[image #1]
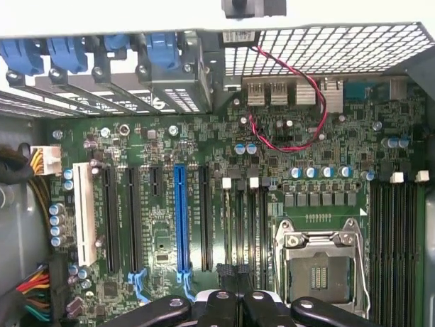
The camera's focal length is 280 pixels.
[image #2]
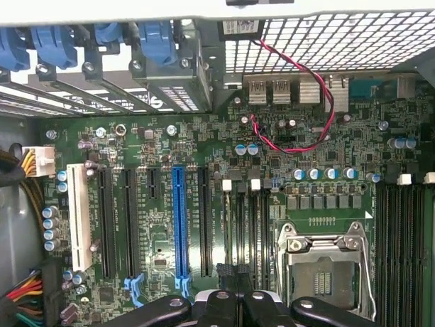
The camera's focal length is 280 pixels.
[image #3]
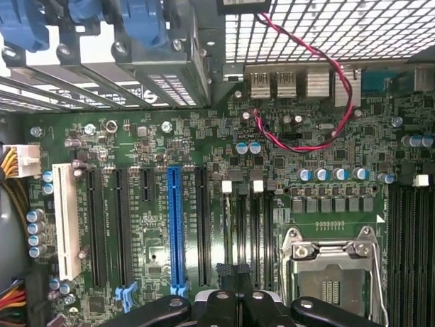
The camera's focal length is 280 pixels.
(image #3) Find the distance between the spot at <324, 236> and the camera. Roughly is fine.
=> 21 cm
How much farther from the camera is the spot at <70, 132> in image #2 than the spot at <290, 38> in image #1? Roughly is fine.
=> 10 cm
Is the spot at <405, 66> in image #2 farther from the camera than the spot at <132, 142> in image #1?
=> no
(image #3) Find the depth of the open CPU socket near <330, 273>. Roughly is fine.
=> 21 cm
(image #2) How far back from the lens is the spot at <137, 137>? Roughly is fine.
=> 23 cm
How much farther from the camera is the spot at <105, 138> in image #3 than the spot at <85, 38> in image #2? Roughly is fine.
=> 9 cm
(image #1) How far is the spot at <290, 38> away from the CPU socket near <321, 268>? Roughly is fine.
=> 19 cm
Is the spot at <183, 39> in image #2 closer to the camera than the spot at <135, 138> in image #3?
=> yes
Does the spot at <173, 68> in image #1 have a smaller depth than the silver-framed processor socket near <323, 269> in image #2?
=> yes
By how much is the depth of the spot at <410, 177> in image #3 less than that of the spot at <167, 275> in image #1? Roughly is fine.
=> 5 cm
